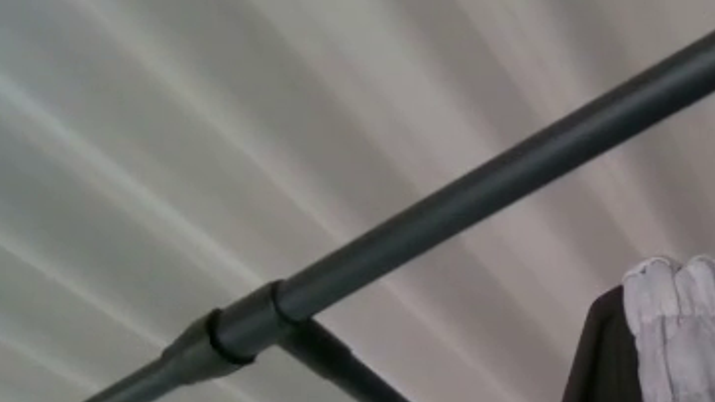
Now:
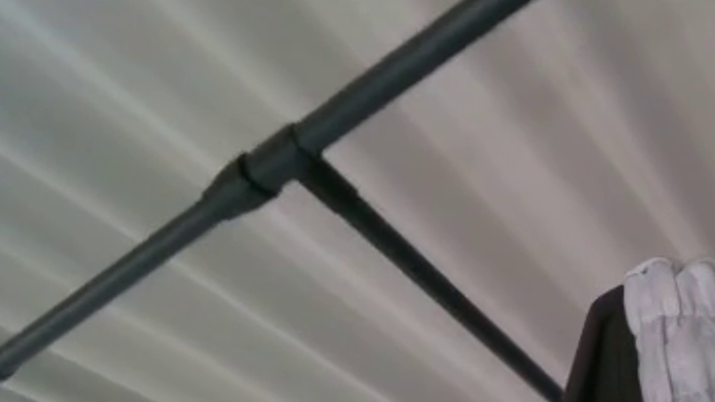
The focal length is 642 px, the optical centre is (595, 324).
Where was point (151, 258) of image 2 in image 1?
out of view
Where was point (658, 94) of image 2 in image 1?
[677, 170]
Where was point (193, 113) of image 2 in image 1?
[172, 173]
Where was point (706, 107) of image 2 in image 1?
out of view
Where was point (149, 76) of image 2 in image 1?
[125, 133]
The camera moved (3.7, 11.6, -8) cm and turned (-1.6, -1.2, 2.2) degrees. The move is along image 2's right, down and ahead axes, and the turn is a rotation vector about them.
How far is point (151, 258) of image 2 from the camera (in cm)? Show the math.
In image 1: out of view, so can't triangulate
Depth by eye ≈ 50.3 cm
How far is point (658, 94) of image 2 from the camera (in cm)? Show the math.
In image 1: (677, 170)
Lens distortion: small
With the camera's turn undone = (677, 170) rotated by (1.6, 1.2, -2.2) degrees = (685, 147)
Shift in y = 147 − 94 = 53 px
Pixels from centre = 147 − 324 = -177 px
Depth = (focal length × move down − pixels from centre × move ahead) / shift = (642 × 11.6 − (-177) × (-8)) / 53 = (7447.2 − 1416) / 53 = 6031.2 / 53 = 113.8 cm
